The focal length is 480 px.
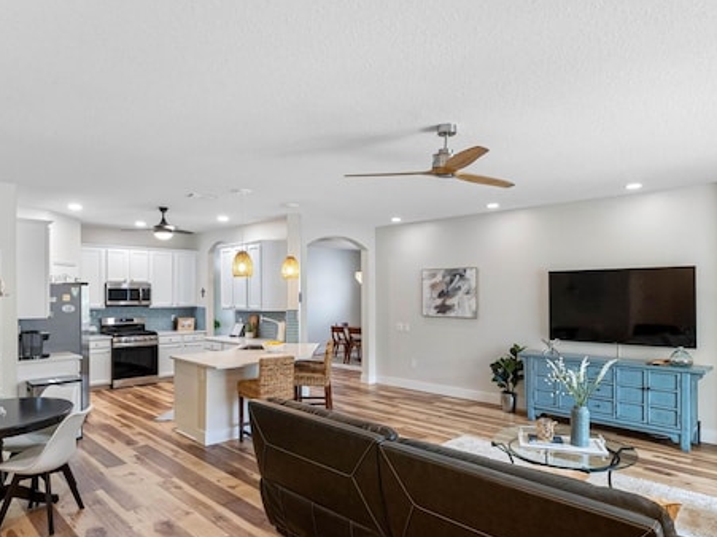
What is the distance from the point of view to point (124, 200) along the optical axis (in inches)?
231

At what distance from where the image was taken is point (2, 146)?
3674 mm

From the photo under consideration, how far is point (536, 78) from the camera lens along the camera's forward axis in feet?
8.49

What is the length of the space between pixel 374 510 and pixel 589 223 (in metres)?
4.91

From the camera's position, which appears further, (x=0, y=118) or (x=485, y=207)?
(x=485, y=207)

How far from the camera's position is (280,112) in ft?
9.92

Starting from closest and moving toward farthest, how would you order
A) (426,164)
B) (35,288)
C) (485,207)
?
(426,164)
(35,288)
(485,207)

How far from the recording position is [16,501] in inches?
138

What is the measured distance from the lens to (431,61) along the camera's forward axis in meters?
2.38

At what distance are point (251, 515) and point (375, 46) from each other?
121 inches

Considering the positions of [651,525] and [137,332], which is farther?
[137,332]

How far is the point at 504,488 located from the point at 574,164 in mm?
3353

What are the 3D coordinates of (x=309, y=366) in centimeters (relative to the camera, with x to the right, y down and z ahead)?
(-58, 115, 558)

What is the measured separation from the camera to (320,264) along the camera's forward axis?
11.2m

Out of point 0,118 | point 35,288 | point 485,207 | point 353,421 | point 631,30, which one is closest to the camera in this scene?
point 631,30

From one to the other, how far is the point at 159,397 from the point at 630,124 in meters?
6.70

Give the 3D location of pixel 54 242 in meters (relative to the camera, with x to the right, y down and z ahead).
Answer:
(-4.56, -0.39, 7.14)

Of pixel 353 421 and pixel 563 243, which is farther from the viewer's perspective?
pixel 563 243

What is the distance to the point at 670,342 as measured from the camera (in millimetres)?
5198

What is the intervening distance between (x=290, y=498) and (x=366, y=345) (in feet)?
18.2

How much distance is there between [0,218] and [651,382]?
6887 mm

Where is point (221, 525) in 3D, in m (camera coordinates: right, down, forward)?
(-0.92, 1.73, 3.17)

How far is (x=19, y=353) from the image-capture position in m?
5.30
